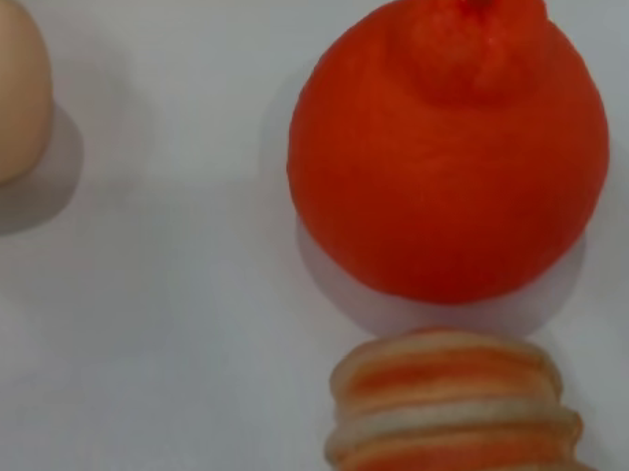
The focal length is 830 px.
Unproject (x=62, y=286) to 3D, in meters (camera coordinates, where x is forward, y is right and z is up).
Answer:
(0.215, -0.065, -0.013)

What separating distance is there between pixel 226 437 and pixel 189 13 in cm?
13.0

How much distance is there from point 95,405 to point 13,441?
0.79 inches

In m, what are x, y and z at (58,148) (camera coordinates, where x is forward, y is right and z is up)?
(0.232, -0.071, 0.024)

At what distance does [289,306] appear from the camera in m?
0.21

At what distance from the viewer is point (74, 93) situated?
0.789 feet

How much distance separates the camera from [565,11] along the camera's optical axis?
0.855 feet

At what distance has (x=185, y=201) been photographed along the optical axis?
227mm

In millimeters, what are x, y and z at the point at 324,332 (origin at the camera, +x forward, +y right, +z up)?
(212, 2, -25)

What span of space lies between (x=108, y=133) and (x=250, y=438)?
0.313ft

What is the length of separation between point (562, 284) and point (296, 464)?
0.277 feet

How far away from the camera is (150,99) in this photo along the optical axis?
0.24 m

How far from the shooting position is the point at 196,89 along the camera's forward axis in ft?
0.80

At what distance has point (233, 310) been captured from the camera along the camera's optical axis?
21.4 centimetres

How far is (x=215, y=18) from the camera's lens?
254 mm

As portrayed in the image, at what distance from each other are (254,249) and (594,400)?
0.10m

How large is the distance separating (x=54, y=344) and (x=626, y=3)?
200mm

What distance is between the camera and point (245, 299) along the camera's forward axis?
21.6 centimetres
